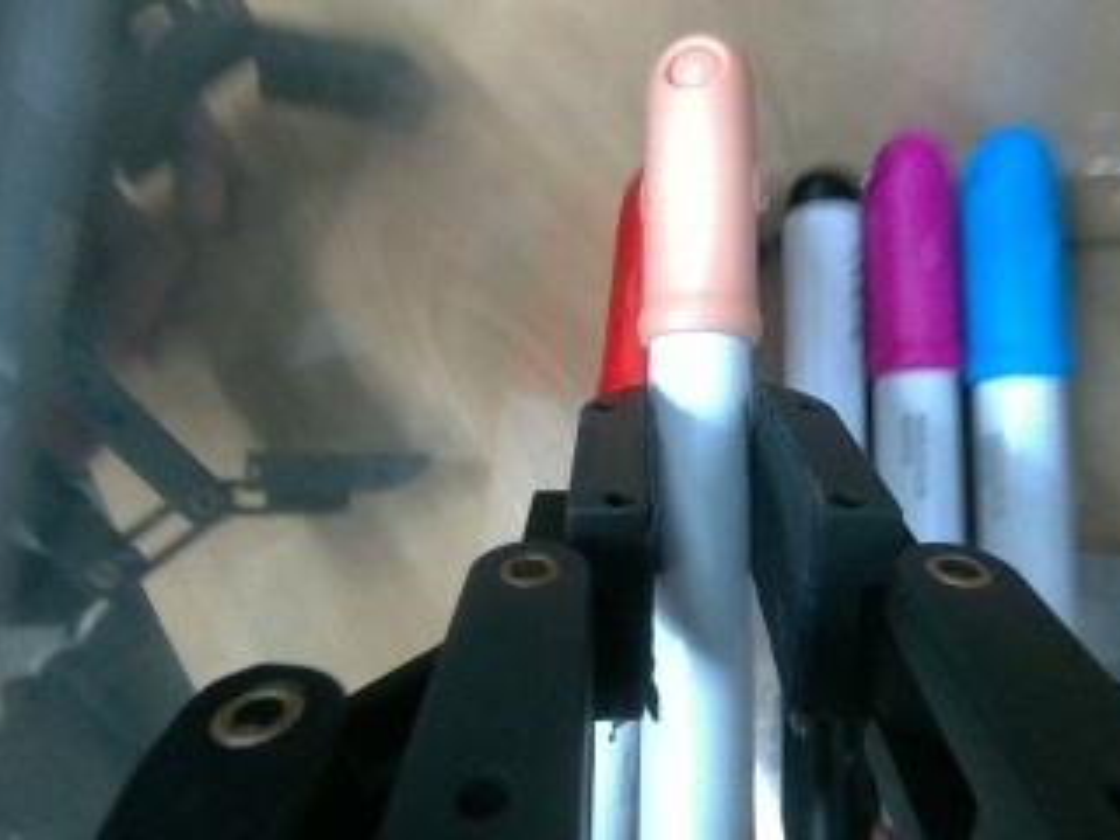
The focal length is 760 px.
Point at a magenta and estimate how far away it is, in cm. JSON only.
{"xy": [911, 306], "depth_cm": 13.9}
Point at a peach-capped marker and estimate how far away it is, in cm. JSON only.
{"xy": [701, 313], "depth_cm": 9.8}
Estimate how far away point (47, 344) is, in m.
0.155
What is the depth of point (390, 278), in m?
0.207
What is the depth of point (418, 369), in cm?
20.1
